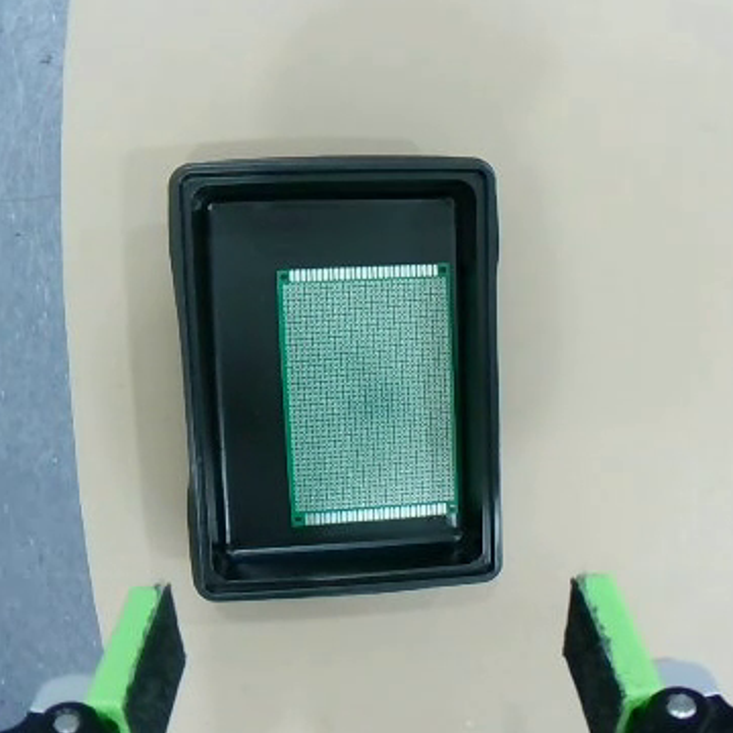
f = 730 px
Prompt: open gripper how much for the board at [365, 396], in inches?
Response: It's about 3.1 inches across.

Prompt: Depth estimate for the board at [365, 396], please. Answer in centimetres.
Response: Around 33.8 centimetres.

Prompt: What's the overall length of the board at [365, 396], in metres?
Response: Approximately 0.120 metres.

